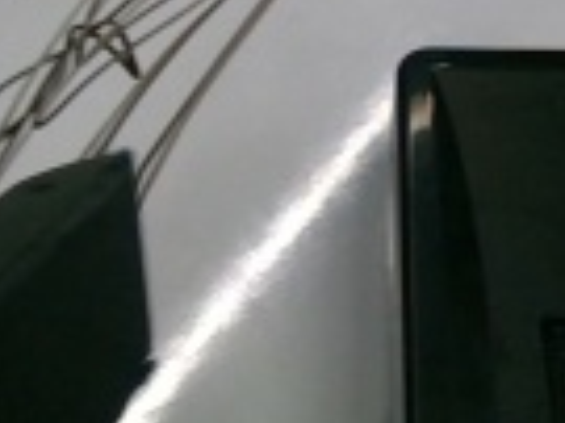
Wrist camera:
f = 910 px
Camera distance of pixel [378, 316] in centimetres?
Somewhere near 15.9 centimeters.
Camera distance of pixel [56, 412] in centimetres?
Somewhere near 8.5 centimeters.
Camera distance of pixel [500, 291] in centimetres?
Somewhere near 12.7 centimeters.
